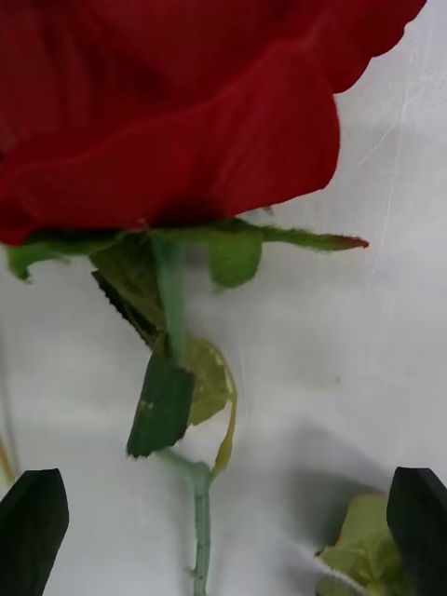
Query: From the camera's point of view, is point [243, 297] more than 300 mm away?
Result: no
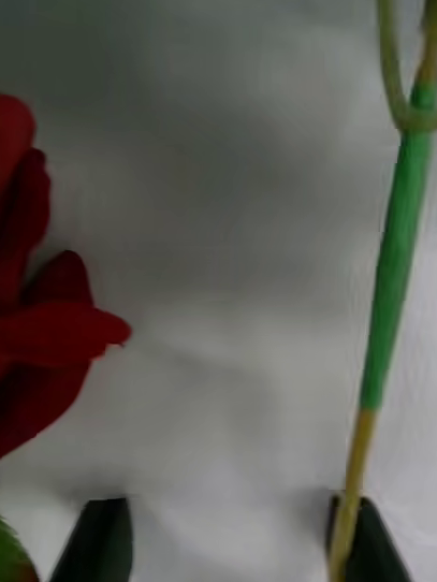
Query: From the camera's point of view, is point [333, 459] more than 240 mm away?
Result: no
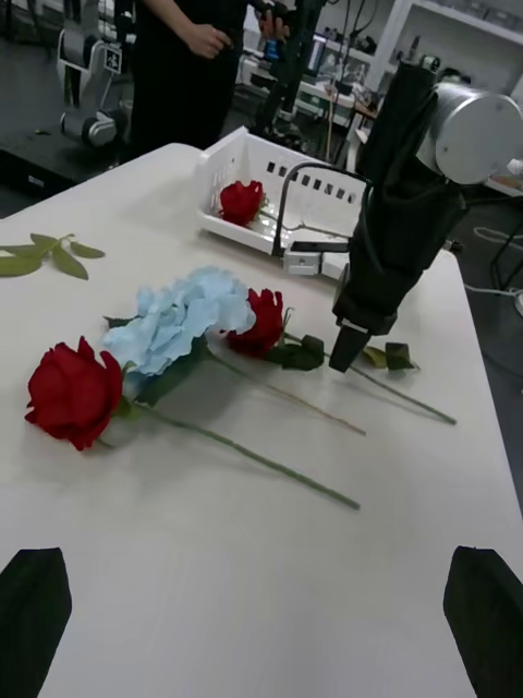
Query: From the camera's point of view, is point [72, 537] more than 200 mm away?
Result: yes
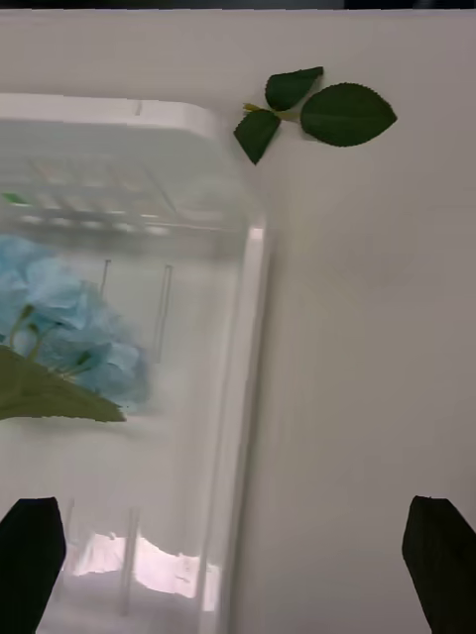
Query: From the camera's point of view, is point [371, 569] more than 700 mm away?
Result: no
